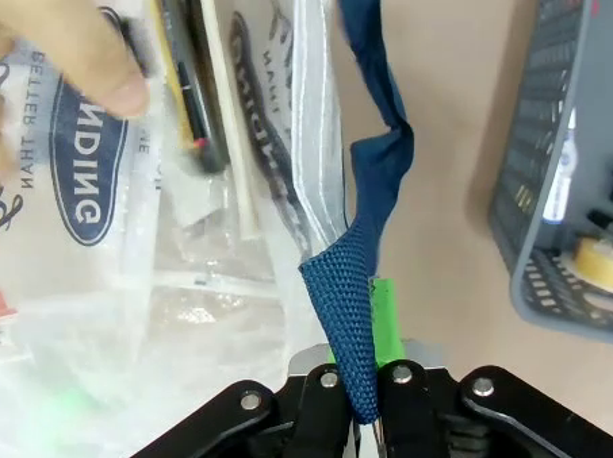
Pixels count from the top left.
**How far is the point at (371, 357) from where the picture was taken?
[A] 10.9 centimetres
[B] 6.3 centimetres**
A

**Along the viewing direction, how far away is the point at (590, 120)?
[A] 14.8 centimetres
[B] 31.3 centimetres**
B

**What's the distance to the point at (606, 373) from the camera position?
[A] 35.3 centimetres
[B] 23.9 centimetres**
A

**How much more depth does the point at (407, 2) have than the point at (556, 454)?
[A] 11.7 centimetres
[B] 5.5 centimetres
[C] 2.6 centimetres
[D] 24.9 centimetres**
D

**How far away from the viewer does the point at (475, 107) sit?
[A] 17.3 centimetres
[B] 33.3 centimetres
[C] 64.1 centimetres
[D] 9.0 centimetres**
B

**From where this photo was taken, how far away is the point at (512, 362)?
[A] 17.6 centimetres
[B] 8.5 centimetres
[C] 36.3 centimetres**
C

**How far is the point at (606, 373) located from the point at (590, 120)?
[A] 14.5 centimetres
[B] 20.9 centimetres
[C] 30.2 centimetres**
B

